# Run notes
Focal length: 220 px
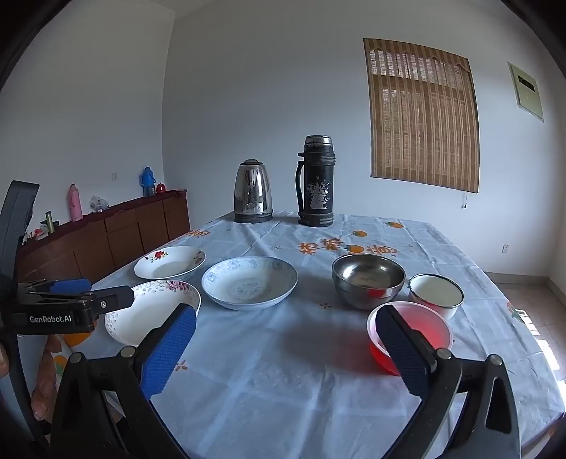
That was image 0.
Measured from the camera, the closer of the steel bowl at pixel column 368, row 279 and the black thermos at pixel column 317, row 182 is the steel bowl.
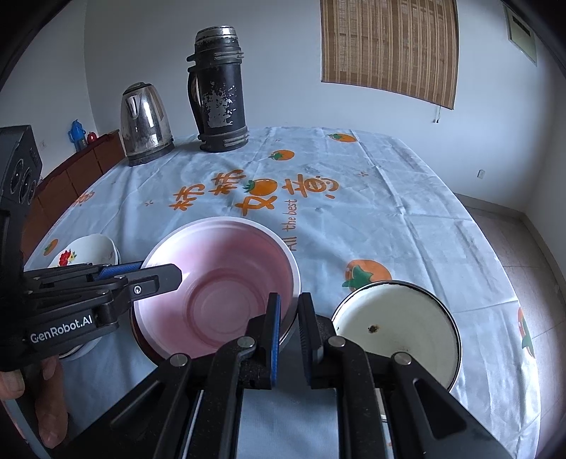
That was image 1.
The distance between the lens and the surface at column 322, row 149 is four hundred eighty-one millimetres.
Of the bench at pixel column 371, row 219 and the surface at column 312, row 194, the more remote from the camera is the surface at column 312, row 194.
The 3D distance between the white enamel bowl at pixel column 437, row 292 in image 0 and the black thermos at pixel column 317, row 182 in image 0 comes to five hundred thirty-five millimetres.
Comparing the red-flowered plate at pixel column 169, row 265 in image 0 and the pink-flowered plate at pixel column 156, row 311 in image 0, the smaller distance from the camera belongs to the pink-flowered plate.
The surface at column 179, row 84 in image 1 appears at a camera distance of one thousand three hundred forty-three millimetres.
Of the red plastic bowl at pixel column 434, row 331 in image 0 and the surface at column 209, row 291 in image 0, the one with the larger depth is the surface at column 209, row 291 in image 0.
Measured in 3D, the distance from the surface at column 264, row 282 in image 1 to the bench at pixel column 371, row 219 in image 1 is one hundred ninety-one millimetres.
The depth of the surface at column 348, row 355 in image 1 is sixty-nine millimetres.
